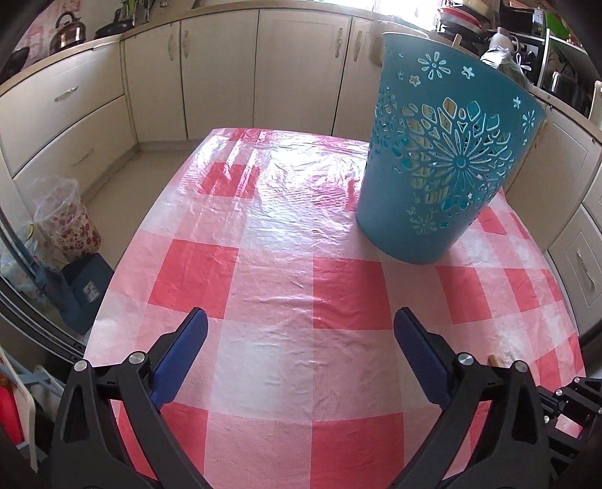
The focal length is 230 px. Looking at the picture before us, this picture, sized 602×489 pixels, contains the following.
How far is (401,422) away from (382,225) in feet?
0.46

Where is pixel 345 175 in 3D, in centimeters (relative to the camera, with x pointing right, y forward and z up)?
(5.2, 25.0, 7.8)

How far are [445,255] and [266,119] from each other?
1.01 metres

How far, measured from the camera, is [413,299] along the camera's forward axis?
15.5cm

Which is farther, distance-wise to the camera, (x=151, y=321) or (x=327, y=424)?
(x=151, y=321)

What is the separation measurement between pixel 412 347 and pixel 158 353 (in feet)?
0.35

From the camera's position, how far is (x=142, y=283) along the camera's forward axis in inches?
5.25

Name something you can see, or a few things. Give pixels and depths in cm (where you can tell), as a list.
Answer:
- red-and-white checked plastic tablecloth (286, 286): 15.2 cm
- shiny metal kettle (70, 38)

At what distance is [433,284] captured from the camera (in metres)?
0.17

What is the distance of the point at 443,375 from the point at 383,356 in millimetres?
68

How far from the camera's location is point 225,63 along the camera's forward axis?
741 mm

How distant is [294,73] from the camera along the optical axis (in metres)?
0.78

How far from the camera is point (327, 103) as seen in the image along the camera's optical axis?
871 millimetres

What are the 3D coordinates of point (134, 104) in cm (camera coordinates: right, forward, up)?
(-89.5, 84.3, 76.0)

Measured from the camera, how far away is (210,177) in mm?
217

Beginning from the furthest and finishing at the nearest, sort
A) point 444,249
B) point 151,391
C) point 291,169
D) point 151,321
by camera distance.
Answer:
1. point 291,169
2. point 444,249
3. point 151,321
4. point 151,391

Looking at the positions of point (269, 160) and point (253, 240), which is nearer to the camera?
point (253, 240)

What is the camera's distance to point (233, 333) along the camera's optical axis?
0.413 feet
